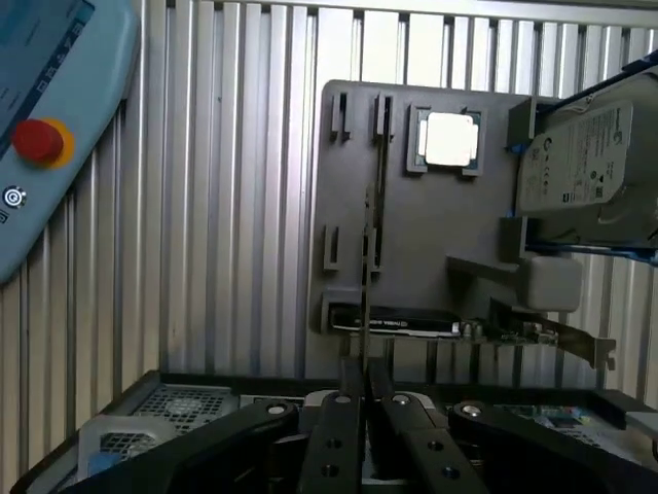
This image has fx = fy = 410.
Looking at point <50, 65> and point <98, 438>, the one further back is point <50, 65>.
Point <483, 29> and point <315, 354> are 0.32 m apart.
The segment joining point <88, 223> and point <42, 286> has a length of 0.07 m.
The scene depth at point <100, 396> is 0.35 m.
The camera's distance to point <42, 286> comes out to 0.34 m.
Straight-line distance, point <50, 65> to point <98, 438>: 0.27 m.
Judging by eye, point <88, 223> is 0.34 m from the camera.
